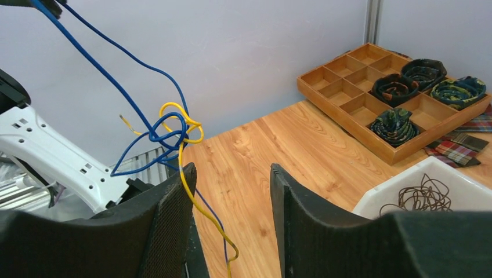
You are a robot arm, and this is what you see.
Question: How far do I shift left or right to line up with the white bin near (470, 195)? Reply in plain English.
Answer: For the white bin: 348 millimetres to the right.

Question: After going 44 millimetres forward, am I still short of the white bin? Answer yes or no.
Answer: yes

